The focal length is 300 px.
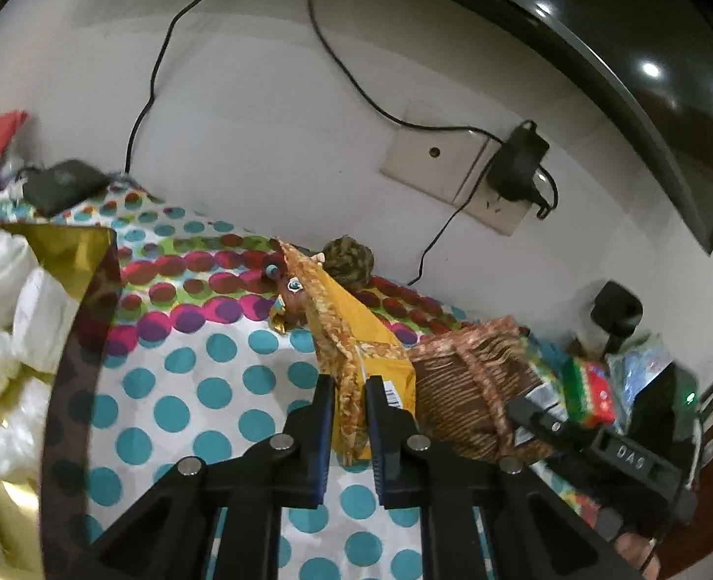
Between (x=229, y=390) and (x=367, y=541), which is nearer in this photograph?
(x=367, y=541)

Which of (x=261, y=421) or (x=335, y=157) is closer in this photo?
(x=261, y=421)

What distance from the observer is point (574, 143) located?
0.789 feet

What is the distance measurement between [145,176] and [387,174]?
0.301 metres

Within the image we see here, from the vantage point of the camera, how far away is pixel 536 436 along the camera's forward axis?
0.510 ft

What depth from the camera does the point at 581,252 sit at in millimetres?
319

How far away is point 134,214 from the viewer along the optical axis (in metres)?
0.268

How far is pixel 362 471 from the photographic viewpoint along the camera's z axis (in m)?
0.175

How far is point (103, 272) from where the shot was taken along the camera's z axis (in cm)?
15.1

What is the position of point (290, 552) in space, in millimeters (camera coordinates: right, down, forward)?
(-36, 146, 117)

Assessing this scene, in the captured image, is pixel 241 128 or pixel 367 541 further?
pixel 241 128

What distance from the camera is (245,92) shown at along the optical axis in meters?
0.242

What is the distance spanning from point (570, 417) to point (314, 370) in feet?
1.112

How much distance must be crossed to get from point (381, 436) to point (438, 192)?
0.268 meters

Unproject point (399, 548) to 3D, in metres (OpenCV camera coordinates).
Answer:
(0.029, 0.163, 0.137)

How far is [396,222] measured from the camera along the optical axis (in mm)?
323

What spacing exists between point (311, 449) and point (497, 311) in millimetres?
378

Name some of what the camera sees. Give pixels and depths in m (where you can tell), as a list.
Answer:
- dotted cloth [197, 396]: 0.169 m
- yellow snack bag [354, 337]: 0.124 m
- mottled ball [349, 258]: 0.284 m
- brown bag [472, 381]: 0.199 m
- black adapter [518, 162]: 0.222 m
- dark tray [74, 356]
